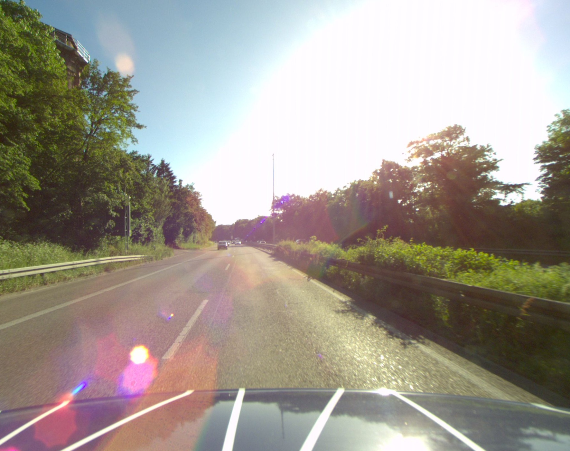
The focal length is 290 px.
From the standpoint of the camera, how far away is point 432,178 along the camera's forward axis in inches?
1254

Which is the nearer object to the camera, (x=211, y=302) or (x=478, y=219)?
(x=211, y=302)

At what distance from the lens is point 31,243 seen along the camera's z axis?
49.2 ft

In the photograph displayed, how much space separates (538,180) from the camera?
80.6 feet

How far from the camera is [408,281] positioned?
669 centimetres

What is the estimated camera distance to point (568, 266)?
17.7m

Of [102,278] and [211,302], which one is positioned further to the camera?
[102,278]

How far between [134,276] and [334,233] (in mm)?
53849

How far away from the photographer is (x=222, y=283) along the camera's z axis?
11.2 metres

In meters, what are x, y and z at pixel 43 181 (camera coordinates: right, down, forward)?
(-15.19, -2.78, 16.46)

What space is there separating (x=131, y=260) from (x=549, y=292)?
2046cm

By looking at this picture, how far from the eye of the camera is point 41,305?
7344mm

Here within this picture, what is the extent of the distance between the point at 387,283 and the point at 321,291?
249cm

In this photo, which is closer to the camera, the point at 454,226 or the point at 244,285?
the point at 244,285

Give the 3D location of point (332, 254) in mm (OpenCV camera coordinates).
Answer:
(2258, 1493, 15239)

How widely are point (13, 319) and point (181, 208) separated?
4685cm

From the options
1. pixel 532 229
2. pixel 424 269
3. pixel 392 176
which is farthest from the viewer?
pixel 392 176

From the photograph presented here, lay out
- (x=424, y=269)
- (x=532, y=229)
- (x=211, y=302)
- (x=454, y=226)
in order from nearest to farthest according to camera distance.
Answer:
(x=424, y=269)
(x=211, y=302)
(x=532, y=229)
(x=454, y=226)

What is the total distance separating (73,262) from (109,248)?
799 cm

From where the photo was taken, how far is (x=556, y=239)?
875 inches

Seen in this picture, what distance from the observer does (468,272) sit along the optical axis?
715 centimetres

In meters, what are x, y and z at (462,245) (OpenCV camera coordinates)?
(16.11, 2.01, 30.16)

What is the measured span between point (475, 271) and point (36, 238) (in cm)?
2044
